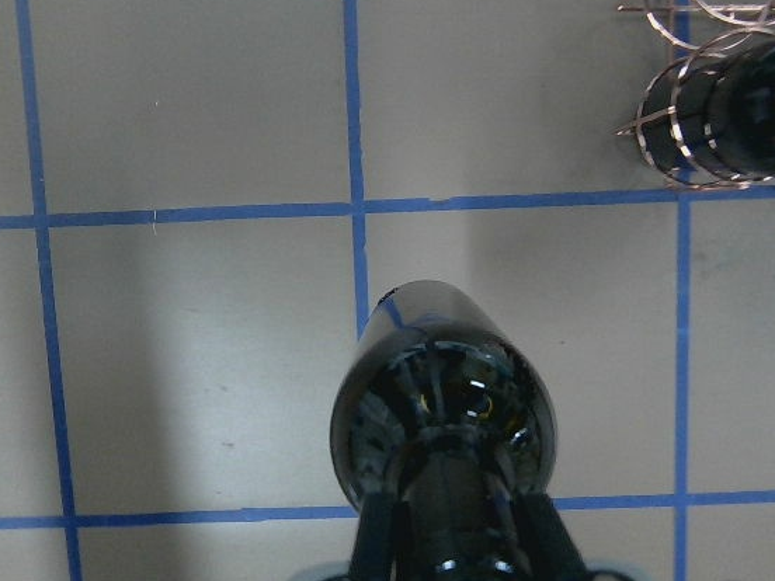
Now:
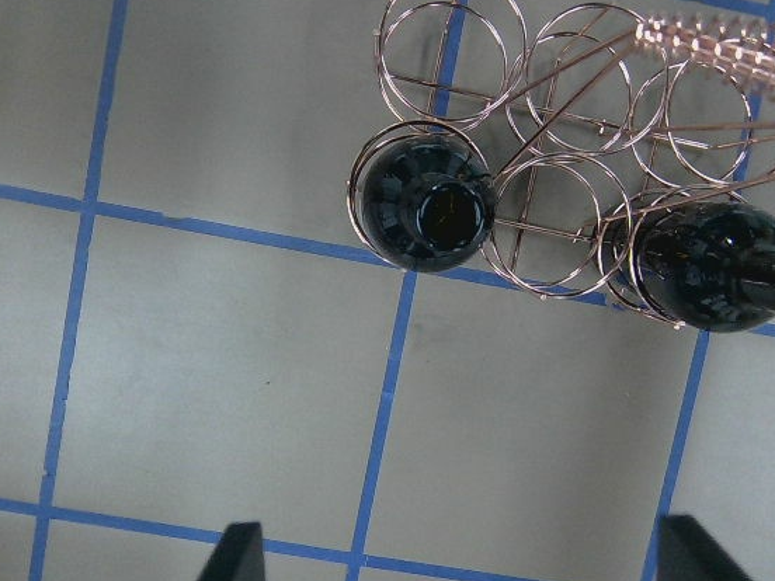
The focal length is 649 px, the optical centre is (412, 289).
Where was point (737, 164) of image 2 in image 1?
out of view
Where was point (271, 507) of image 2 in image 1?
[588, 465]
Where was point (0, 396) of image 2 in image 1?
[309, 408]
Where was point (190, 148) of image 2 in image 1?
[443, 128]
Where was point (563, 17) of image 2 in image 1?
out of view
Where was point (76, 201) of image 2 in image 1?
[345, 205]
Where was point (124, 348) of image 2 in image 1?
hidden
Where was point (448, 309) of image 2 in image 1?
[728, 231]
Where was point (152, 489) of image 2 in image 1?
hidden
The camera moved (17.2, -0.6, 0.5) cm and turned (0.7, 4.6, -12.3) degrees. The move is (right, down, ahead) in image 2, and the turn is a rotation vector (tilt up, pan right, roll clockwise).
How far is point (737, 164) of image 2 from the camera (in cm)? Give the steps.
Same point in image 1: out of view, so can't triangulate
Depth ≈ 48.9 cm
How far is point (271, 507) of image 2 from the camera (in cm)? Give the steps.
Same point in image 1: (588, 465)
Lens distortion: small
With the camera's turn undone = (588, 465) rotated by (-0.7, -4.6, 12.3) degrees = (493, 498)
Shift in x = 493 - 271 = 222 px
Pixels from centre = 493 - 412 = 81 px
Depth = (focal length × move right - pixels from centre × move ahead) / shift = (649 × 17.2 - 81 × 0.5) / 222 = (11162.8 - 40.5) / 222 = 11122.3 / 222 = 50.1 cm
